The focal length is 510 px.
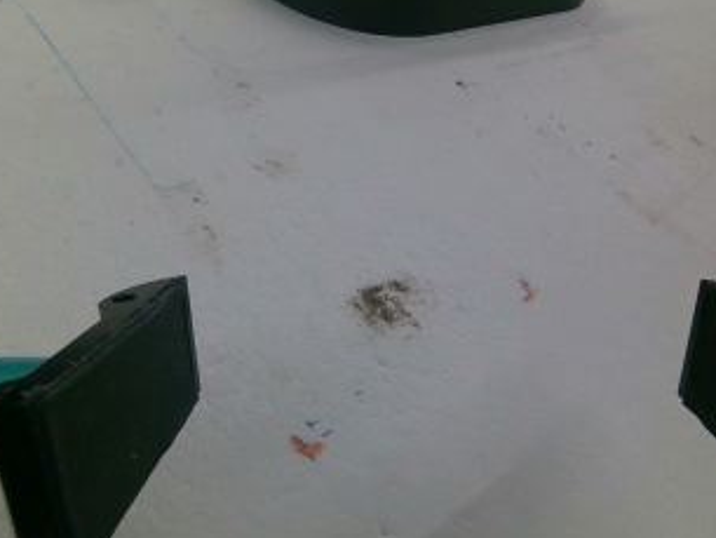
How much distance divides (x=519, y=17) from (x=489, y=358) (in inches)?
10.95

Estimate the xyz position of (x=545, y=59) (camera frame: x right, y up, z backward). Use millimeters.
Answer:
(119, 132, -314)

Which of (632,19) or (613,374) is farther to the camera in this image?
(632,19)

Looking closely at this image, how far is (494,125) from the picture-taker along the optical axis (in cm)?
25.2

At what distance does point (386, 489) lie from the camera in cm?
13.2

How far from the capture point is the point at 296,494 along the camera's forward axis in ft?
0.420

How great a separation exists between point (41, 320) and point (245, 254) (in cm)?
6.0

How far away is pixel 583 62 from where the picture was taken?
0.325 metres

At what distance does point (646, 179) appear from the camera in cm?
25.0

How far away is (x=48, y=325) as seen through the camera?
0.469 feet

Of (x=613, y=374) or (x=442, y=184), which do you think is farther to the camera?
(x=442, y=184)

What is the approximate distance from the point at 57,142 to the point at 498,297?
167 mm

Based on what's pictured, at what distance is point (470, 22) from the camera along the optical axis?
31.4 centimetres

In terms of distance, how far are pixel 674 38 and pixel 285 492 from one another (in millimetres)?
450

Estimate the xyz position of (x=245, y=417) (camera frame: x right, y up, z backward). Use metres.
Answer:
(-0.030, -0.039, -0.138)

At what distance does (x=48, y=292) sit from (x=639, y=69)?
0.368m

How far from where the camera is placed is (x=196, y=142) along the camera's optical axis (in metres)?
0.201

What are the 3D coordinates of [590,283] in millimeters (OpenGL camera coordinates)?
(92, -6, -195)

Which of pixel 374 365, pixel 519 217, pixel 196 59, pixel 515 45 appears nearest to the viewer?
pixel 374 365

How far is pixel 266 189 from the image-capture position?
0.632 feet

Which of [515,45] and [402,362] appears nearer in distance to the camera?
[402,362]

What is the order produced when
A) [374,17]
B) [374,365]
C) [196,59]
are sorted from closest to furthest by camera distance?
[374,365] < [196,59] < [374,17]

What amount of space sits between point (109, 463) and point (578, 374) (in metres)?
0.147
